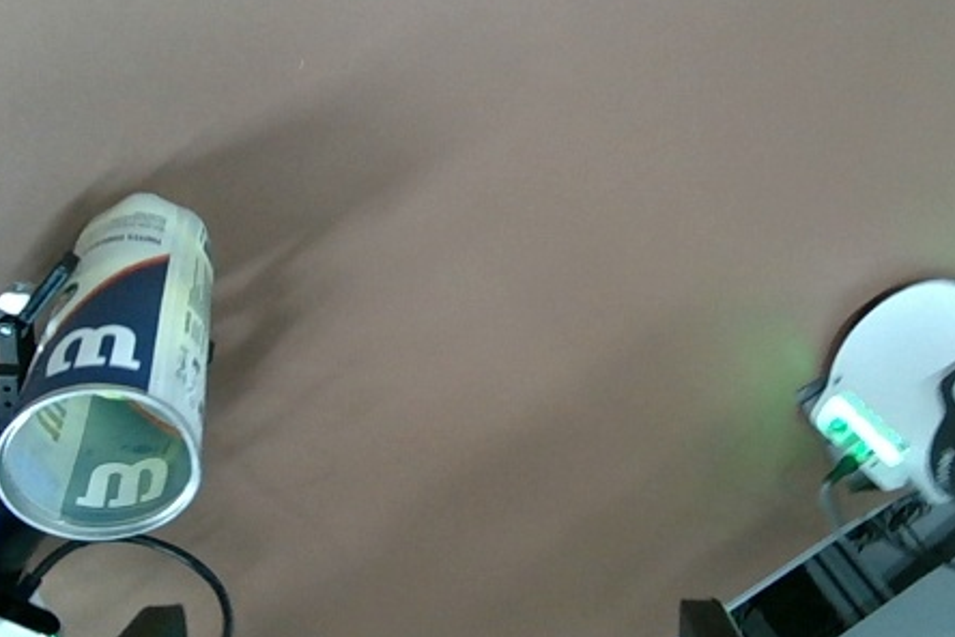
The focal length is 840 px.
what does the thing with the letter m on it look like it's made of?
shiny metal, like aluminum
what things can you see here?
a blue and white can with an m on it, a round white device with a glowing green light, some black cables, and dark gripper parts at the edges.
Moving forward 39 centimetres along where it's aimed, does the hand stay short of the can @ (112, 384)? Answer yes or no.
no
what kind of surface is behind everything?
a plain brownish-beige surface
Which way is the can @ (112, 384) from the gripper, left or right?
left
